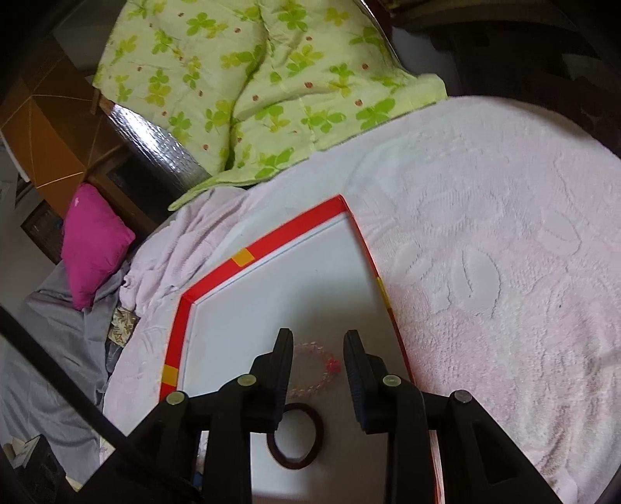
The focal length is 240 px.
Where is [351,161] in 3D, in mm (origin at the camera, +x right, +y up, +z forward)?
(59, 178, 348)

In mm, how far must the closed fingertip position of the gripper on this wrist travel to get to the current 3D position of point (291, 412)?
73

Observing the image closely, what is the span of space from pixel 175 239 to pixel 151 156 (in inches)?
24.28

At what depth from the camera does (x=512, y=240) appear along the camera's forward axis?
0.14 m

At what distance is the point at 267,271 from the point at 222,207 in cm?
27.9

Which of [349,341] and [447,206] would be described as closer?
[349,341]

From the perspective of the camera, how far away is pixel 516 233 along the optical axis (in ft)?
0.47

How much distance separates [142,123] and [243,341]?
0.97 meters

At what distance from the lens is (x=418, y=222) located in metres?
0.20

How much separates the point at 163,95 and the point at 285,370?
2.997ft

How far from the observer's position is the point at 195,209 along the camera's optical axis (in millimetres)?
456

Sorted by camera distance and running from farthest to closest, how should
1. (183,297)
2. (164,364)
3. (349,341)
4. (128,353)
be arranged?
(128,353), (183,297), (164,364), (349,341)

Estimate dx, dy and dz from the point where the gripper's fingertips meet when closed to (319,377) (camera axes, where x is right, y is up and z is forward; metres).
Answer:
(0.002, -0.039, 0.032)

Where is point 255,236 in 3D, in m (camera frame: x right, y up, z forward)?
(-0.094, 0.059, 0.368)

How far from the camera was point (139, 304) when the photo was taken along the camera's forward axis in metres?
0.51

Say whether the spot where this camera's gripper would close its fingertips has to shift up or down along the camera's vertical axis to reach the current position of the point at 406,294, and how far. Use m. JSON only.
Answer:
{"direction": "up", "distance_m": 0.020}

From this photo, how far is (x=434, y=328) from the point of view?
144 millimetres

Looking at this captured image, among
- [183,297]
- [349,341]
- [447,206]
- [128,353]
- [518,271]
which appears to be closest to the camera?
[349,341]

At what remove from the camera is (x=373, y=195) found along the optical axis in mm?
260

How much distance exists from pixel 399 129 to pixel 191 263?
48.1 cm

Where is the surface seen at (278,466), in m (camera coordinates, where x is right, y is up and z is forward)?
(-0.026, -0.143, 0.132)

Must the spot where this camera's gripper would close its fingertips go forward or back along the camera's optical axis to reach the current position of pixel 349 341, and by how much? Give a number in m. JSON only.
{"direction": "back", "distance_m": 0.024}

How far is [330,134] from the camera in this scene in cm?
45.6

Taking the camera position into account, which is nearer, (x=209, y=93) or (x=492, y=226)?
(x=492, y=226)

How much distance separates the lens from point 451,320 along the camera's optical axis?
14.0 cm

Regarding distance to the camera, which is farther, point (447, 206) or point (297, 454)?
point (447, 206)

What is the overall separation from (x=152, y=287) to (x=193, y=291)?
279 millimetres
